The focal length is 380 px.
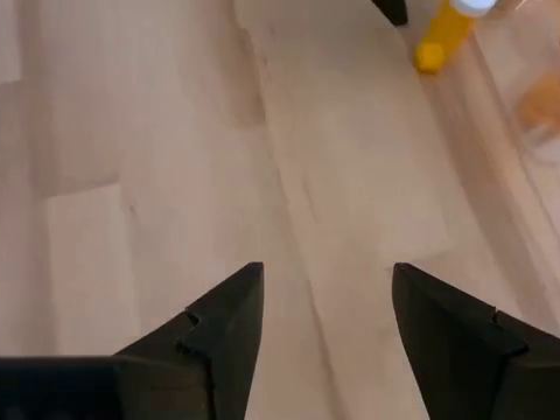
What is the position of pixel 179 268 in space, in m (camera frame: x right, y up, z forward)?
(-0.056, -0.033, 0.214)

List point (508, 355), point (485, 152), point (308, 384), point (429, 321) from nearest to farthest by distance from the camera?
point (508, 355) → point (429, 321) → point (308, 384) → point (485, 152)

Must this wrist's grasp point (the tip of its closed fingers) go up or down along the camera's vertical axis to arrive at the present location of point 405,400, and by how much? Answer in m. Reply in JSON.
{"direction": "down", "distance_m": 0.085}

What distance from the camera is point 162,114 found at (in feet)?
0.781

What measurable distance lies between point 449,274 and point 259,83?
0.561ft

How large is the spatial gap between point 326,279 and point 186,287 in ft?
0.260

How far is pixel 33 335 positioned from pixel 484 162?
286 mm

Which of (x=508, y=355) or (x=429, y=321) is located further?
(x=429, y=321)

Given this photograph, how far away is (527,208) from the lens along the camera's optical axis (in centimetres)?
23.8

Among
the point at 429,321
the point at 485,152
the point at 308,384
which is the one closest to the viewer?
the point at 429,321

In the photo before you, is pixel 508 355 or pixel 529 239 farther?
pixel 529 239

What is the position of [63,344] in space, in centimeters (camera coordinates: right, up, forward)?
(-11.3, -7.0, 20.0)

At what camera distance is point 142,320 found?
0.674ft

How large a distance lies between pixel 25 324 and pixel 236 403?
17.8 cm

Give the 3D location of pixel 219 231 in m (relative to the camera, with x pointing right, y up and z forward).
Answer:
(-0.034, -0.013, 0.221)

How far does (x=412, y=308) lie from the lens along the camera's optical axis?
8.9 cm

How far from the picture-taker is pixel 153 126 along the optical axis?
235 millimetres

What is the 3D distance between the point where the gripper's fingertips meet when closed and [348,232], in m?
0.120

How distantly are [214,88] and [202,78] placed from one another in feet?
0.033

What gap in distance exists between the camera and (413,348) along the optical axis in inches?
3.52

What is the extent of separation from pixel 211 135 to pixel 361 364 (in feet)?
0.528

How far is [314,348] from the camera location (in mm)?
206

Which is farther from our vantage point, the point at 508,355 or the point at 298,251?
the point at 298,251

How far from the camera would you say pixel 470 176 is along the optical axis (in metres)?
0.241

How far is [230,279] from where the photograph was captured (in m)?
0.092

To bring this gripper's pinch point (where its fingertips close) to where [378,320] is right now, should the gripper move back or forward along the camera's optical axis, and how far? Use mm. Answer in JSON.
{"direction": "forward", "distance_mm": 104}

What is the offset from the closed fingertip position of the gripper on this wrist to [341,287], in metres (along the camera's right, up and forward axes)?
(0.020, -0.026, 0.108)
